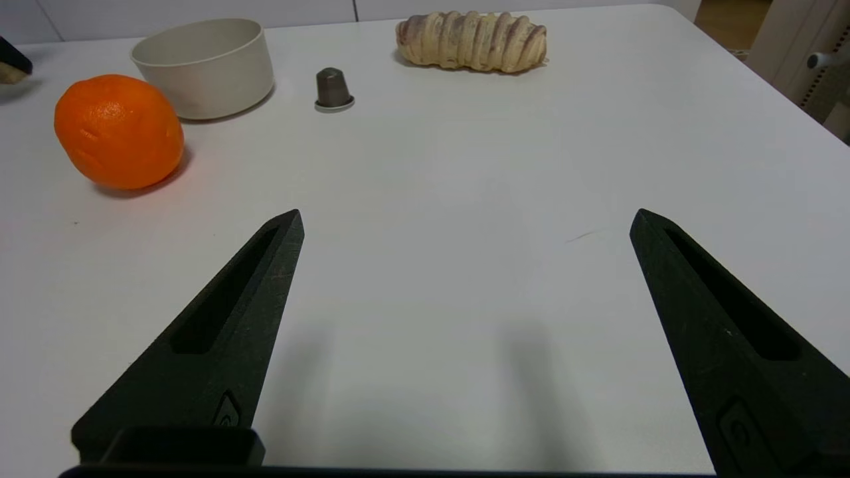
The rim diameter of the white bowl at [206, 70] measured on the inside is 10.6 cm.
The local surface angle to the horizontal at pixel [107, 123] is 55 degrees.
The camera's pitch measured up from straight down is 46 degrees.
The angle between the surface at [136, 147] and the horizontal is 81 degrees.
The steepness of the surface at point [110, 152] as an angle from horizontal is 79 degrees.
